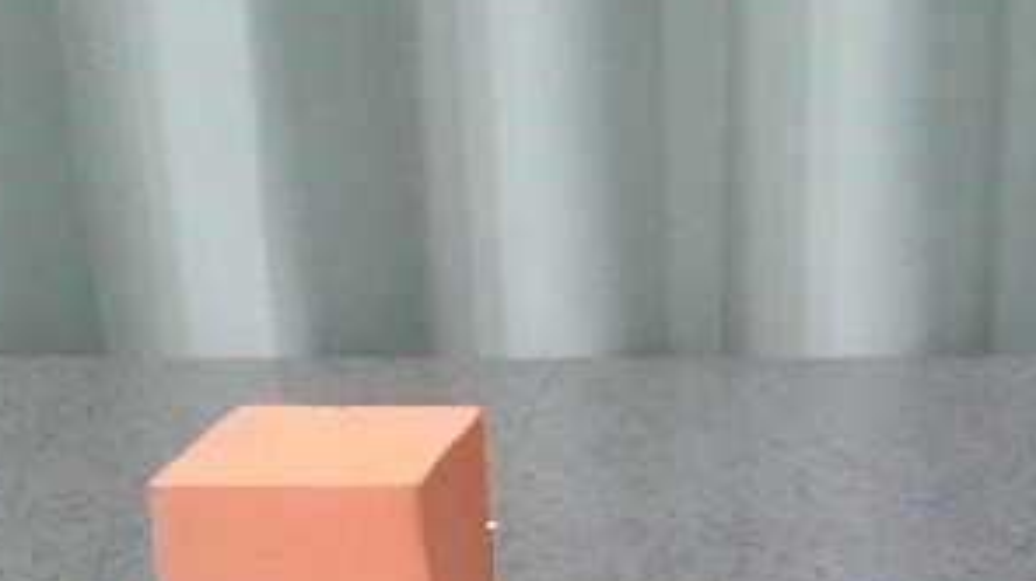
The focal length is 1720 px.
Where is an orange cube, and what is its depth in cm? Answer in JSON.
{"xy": [323, 533], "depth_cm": 37.0}
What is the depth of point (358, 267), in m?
0.723
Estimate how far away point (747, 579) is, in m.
0.475
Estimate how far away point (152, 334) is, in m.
0.740
